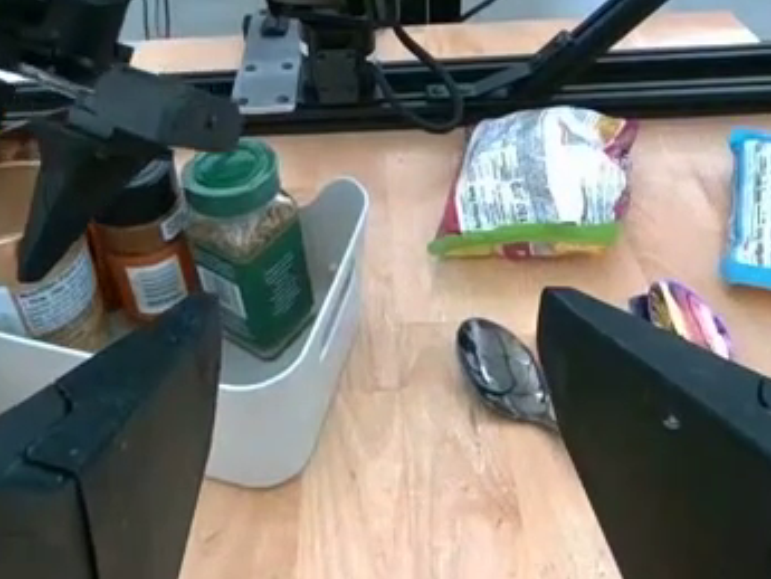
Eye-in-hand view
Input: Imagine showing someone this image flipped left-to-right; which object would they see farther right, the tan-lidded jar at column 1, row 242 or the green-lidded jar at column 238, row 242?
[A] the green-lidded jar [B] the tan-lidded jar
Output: [B] the tan-lidded jar
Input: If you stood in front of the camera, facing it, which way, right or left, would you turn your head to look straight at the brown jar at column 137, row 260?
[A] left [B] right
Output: [B] right
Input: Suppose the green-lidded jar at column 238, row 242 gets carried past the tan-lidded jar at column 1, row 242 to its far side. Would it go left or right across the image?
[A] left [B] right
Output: [A] left
